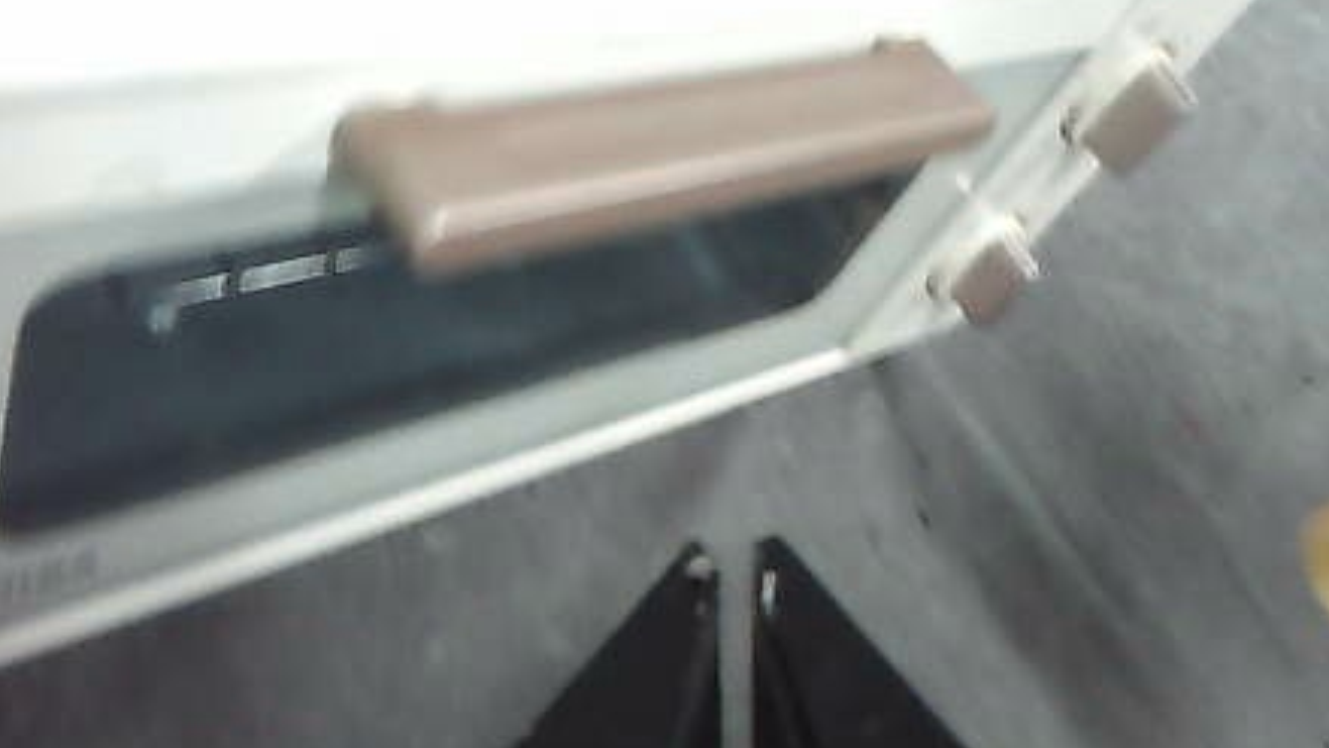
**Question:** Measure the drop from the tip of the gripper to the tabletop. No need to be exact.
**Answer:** roughly 9 inches

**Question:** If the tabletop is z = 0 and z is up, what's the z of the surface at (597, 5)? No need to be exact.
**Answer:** roughly 8 inches

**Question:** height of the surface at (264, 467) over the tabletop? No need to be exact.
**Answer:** roughly 2 inches

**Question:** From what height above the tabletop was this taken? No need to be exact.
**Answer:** roughly 13 inches

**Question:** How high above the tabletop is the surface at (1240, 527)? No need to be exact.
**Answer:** roughly 0 inches

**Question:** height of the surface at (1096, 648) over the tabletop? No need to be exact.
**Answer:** roughly 0 inches

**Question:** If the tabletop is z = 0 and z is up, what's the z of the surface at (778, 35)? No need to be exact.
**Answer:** roughly 8 inches

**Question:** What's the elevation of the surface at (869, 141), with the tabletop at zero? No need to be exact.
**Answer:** roughly 7 inches

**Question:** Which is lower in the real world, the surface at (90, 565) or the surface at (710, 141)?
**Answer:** the surface at (90, 565)

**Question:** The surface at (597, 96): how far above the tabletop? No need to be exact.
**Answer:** roughly 7 inches

